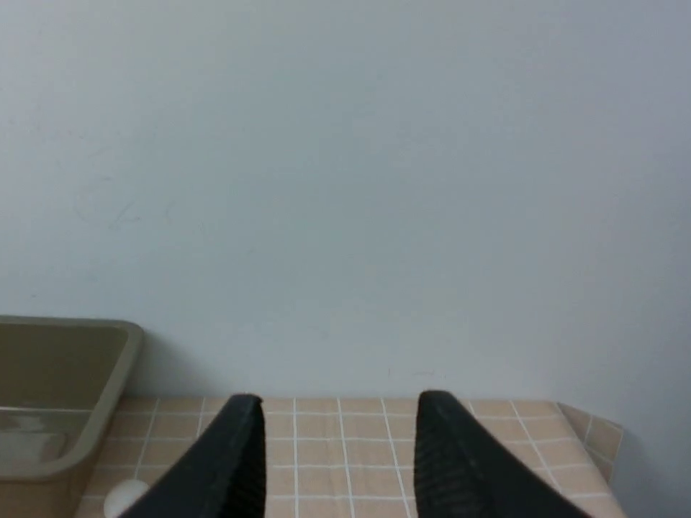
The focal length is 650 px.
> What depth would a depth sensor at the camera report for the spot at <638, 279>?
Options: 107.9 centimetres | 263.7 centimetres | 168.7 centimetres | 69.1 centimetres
69.1 centimetres
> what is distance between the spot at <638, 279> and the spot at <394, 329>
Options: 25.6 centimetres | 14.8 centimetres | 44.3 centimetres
25.6 centimetres
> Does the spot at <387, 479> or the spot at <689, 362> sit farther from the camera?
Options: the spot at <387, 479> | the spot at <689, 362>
the spot at <689, 362>
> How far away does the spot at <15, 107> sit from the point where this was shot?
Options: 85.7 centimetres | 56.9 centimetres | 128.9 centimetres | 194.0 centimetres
56.9 centimetres
